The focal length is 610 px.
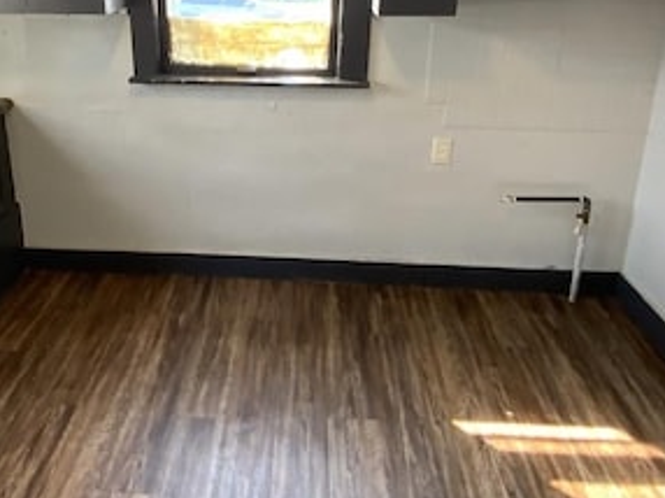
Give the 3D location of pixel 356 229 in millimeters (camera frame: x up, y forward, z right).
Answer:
(125, 2976, 95)

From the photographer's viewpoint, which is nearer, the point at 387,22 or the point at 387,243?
the point at 387,22

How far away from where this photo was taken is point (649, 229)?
2821 millimetres

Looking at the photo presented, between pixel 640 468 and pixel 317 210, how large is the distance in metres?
1.51

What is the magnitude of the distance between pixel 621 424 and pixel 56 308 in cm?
230

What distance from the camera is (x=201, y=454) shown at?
214cm

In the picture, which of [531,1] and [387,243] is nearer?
[531,1]

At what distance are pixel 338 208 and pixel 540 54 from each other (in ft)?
3.61

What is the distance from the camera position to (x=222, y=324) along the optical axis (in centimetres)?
275

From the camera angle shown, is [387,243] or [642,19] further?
[387,243]

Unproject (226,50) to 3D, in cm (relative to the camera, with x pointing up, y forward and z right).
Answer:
(90, 259, -48)

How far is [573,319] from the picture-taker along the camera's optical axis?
296 cm

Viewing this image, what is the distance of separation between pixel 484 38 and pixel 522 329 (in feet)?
4.12

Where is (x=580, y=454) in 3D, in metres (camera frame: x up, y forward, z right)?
(-0.63, 2.29, 0.78)

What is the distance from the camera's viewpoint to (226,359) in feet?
8.38

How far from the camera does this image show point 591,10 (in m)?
2.48

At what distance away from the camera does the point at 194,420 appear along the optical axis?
2271 millimetres

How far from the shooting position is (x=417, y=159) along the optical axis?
2798 millimetres

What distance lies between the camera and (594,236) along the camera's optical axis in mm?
3004

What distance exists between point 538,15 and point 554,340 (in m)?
1.35

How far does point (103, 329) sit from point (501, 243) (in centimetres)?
185
